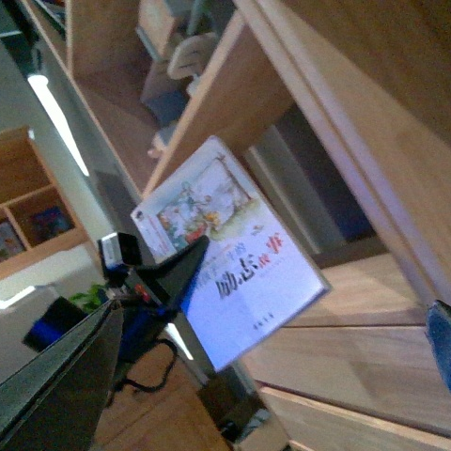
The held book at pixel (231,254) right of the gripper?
no
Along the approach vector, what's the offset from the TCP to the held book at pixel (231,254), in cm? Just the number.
23.6
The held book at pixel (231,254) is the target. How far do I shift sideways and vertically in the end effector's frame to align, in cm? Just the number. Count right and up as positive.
[-1.9, -13.9]
